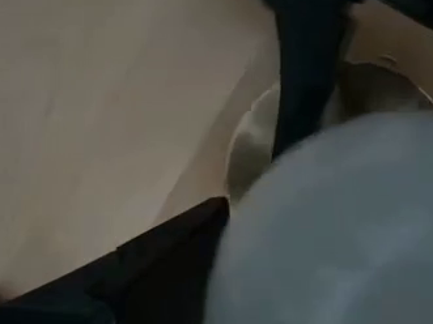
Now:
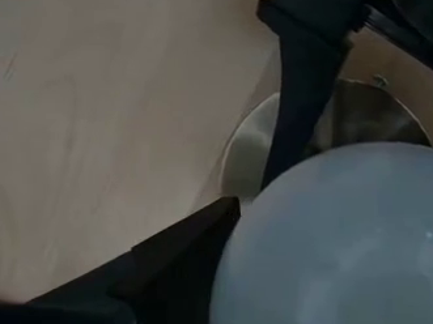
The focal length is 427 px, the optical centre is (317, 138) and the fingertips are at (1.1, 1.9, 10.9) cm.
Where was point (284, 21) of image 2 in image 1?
out of view
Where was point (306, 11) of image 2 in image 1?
out of view
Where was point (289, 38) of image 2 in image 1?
[286, 10]
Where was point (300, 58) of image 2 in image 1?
[299, 30]
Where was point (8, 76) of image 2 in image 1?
out of view
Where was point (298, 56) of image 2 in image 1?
[298, 29]
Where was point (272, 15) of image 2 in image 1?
out of view
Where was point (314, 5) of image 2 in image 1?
out of view
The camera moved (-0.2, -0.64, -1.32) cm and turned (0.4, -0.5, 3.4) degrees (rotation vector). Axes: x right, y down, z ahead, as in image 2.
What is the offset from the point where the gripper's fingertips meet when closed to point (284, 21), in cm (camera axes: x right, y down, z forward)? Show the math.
Same point in image 1: out of view, so can't triangulate
Depth by eye ≈ 12.2 cm
Right of the camera = (x - centre x) × depth / focal length = (284 - 317) × 12.2 / 427 = -0.9 cm
Down from the camera = (y - centre y) × depth / focal length = (21 - 138) × 12.2 / 427 = -3.3 cm
Offset = (right, down, depth) - fingertips = (-0.9, -3.3, 12.2) - (1.1, 1.9, 10.9) = (-2.0, -5.2, 1.3) cm
Is that point where the fingertips would close? no
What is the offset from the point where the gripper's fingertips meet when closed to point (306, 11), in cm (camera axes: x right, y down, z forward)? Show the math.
Same point in image 1: out of view, so can't triangulate
Depth by eye ≈ 12.3 cm
Right of the camera = (x - centre x) × depth / focal length = (306 - 317) × 12.3 / 427 = -0.3 cm
Down from the camera = (y - centre y) × depth / focal length = (11 - 138) × 12.3 / 427 = -3.7 cm
Offset = (right, down, depth) - fingertips = (-0.3, -3.7, 12.3) - (1.1, 1.9, 10.9) = (-1.4, -5.6, 1.4) cm
Is that point where the fingertips would close? no
